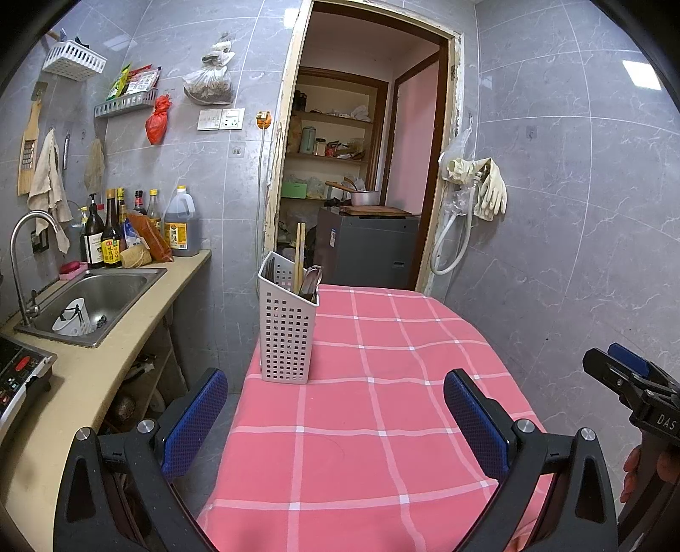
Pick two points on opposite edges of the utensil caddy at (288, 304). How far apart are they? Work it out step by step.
Real size ≈ 19.2 cm
Endpoints: (287, 259), (290, 383)
Apparent size = √((290 - 287)² + (383 - 259)²) = 124 px
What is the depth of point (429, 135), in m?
1.331
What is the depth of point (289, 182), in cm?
193.7
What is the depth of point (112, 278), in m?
0.605
